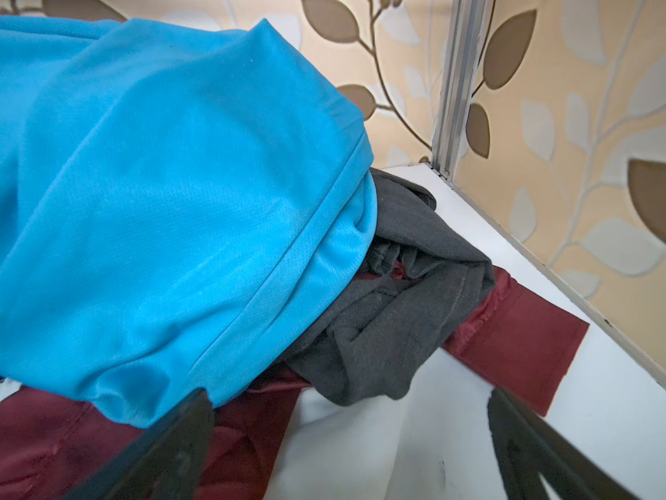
Let me know the depth of the dark grey garment at x=396, y=311. In cm, please. Tell me briefly. Estimated at 18.3cm.
Quick one: depth of the cloth at x=520, y=342, in cm? Tell me briefly. Looks like 21.1cm.
Please verify whether the lens is less than 7cm from the point at x=308, y=238. no
Camera-to-point at x=385, y=293 range, in cm? Tell me briefly. Depth: 19.2cm.
For this image, determine the depth of the point at x=201, y=161. In cm, please. Tell me briefly. It's 14.1cm away.
Which is at less depth: the point at x=30, y=211 or the point at x=432, y=40? Tell me briefly. It looks like the point at x=30, y=211 is nearer.
Could you check which is nearer to the camera, the point at x=473, y=44 or the point at x=104, y=431? Tell me briefly. The point at x=104, y=431 sits closer.
Measure how far the cloth at x=520, y=342 and the point at x=473, y=44 are from each other. In cm, please. Tell me briefly. Estimated: 39.1cm.
